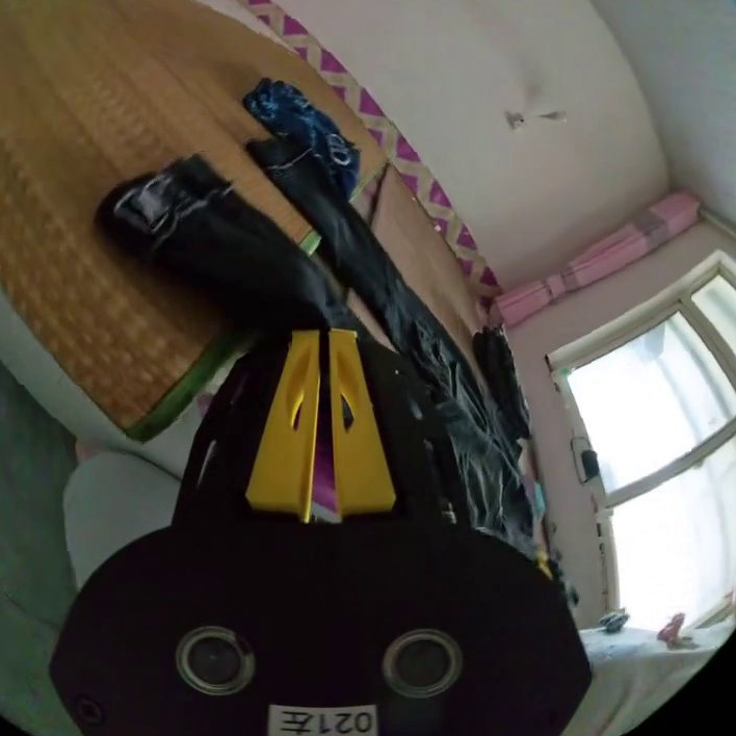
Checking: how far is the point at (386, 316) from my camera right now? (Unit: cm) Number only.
46.4
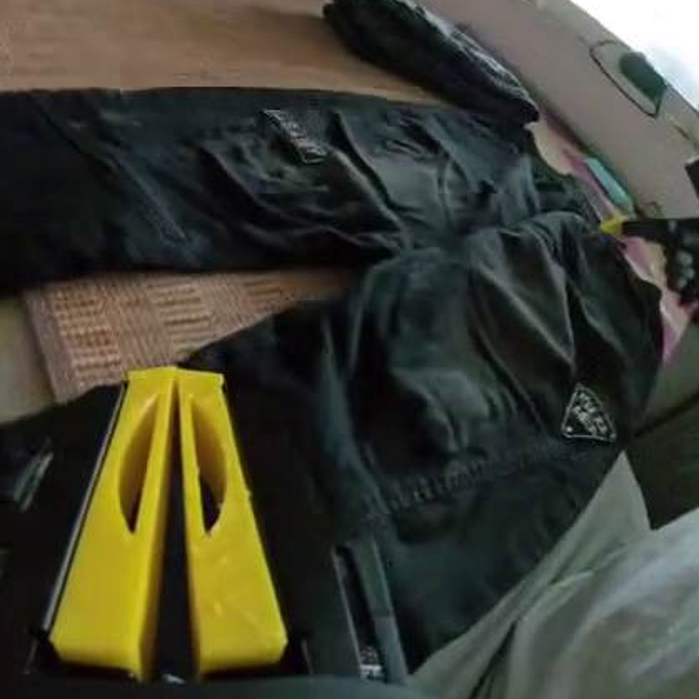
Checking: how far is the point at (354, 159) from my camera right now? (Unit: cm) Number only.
49.3
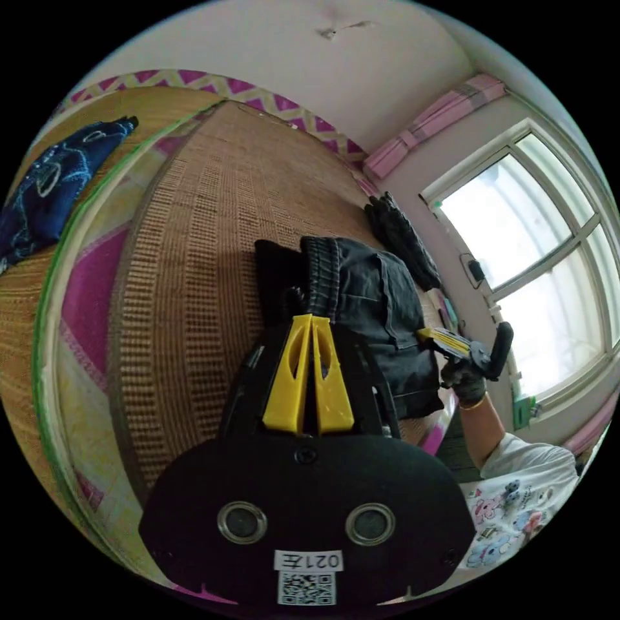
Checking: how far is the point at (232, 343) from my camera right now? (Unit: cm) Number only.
17.5
